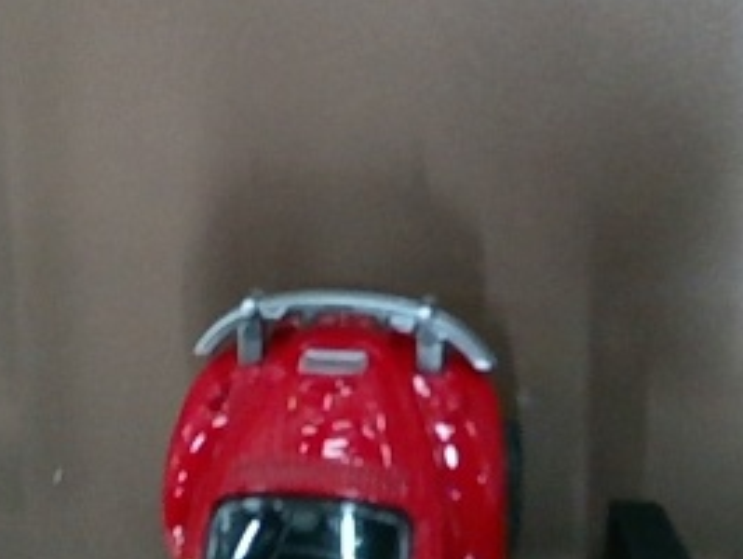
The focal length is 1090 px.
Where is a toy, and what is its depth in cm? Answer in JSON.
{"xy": [336, 470], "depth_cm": 11.9}
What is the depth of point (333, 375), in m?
0.125
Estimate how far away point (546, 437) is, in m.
0.148
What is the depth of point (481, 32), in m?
0.143
